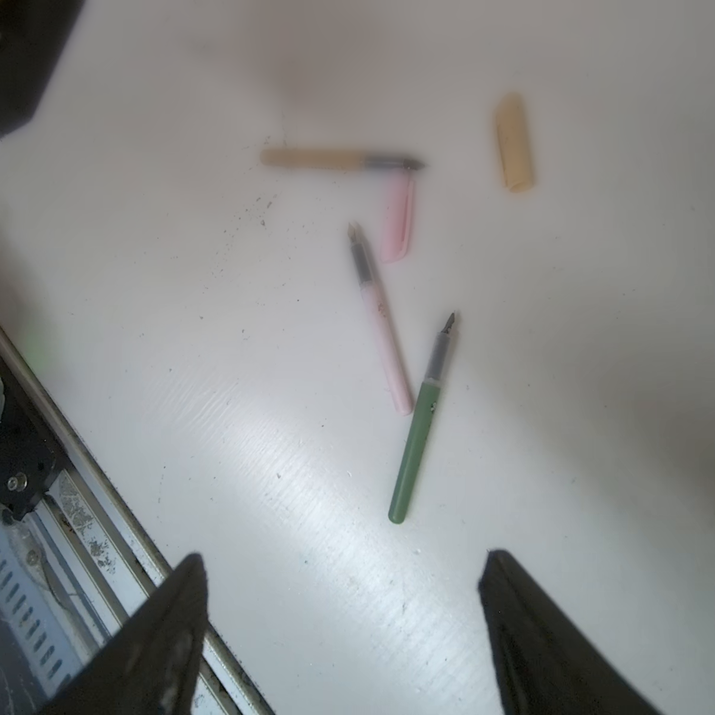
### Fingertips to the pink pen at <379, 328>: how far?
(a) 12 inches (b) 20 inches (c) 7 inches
c

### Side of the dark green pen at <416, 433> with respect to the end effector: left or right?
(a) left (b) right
b

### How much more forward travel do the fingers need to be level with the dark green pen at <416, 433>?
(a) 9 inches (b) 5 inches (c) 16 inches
b

